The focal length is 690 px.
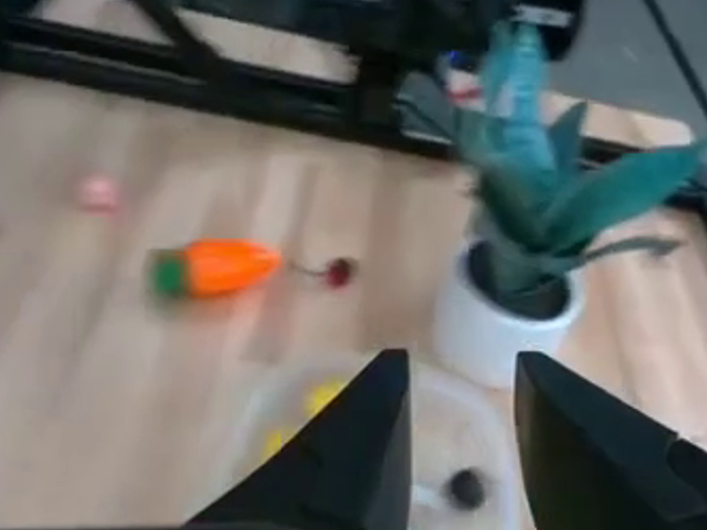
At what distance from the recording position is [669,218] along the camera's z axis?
27.43 inches

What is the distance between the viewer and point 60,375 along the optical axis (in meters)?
0.455

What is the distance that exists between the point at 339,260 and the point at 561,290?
0.169m

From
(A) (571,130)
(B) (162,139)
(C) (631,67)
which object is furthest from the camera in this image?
(C) (631,67)

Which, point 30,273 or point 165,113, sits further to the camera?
point 165,113

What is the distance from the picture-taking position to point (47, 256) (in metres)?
0.521

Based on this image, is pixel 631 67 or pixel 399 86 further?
pixel 631 67

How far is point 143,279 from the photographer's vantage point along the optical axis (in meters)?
0.522

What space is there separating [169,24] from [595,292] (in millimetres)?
442

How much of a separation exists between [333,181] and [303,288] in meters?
0.135

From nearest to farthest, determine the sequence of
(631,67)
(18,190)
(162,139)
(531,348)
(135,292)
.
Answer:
(531,348)
(135,292)
(18,190)
(162,139)
(631,67)

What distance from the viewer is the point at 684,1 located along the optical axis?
357.2 cm

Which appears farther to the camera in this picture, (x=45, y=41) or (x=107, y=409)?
(x=45, y=41)

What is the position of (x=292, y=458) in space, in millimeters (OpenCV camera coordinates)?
(-6, 19, 70)

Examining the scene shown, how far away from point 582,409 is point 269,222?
51.7cm

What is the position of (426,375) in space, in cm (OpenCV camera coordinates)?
(4.9, 7.3, 45.6)

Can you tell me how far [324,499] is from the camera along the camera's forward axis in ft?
0.204

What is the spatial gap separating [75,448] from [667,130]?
725 millimetres

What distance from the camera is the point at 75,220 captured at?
551mm

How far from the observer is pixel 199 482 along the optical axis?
0.421 meters

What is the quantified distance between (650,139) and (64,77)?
0.632 meters

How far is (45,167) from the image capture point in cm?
58.6

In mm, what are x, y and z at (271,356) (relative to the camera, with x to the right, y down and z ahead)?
(-56, 64, 494)
